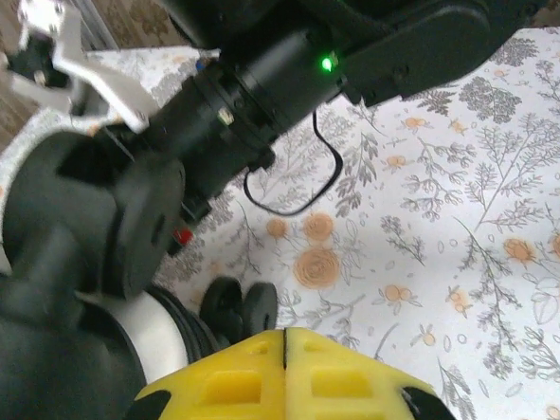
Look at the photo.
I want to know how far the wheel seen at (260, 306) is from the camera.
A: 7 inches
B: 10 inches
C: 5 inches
B
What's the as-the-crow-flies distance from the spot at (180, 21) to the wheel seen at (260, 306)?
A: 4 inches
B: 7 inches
B
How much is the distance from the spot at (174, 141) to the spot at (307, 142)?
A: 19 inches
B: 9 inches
B
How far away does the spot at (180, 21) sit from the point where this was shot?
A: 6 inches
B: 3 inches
A
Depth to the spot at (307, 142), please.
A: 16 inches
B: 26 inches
A
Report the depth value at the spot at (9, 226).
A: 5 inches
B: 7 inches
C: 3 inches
A
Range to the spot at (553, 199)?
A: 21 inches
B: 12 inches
B
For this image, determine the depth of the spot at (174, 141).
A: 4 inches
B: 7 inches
B
